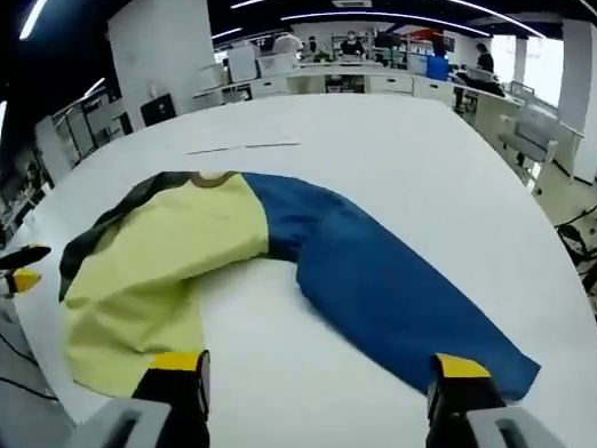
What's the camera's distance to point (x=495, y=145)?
207.3 cm

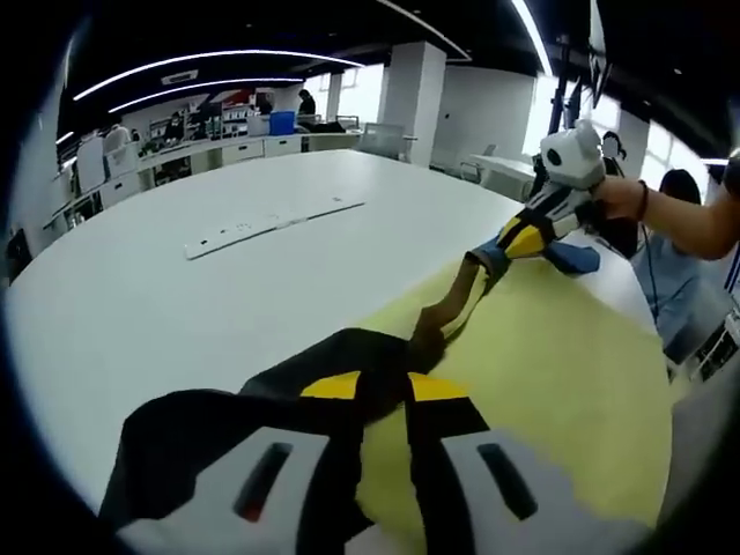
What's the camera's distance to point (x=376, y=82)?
431.6 cm

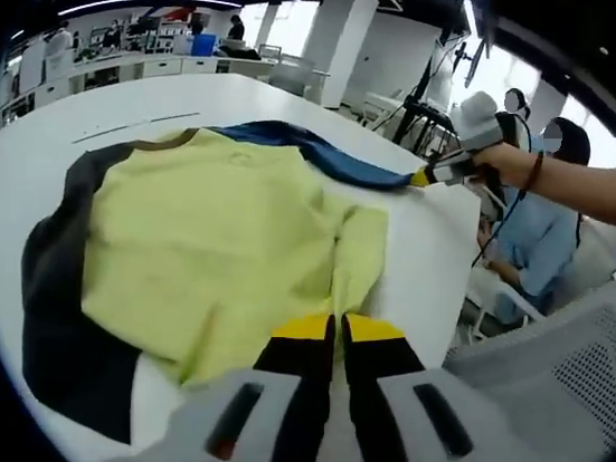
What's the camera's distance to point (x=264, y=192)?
26.2 cm

